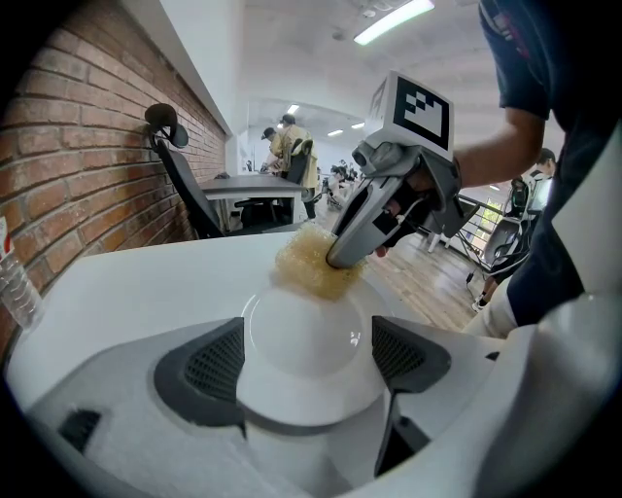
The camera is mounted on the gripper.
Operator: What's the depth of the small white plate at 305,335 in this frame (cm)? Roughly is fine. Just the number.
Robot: 11
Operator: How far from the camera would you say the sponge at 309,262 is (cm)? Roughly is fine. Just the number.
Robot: 15
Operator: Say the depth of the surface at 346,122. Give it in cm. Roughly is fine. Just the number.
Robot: 333
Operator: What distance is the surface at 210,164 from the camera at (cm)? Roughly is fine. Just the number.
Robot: 127
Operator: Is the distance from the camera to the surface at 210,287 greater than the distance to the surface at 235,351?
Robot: Yes
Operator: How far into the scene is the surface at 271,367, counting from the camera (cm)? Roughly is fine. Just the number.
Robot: 8
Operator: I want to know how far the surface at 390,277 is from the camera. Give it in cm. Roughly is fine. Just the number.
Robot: 138
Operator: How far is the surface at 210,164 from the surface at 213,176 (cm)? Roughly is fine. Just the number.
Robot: 16
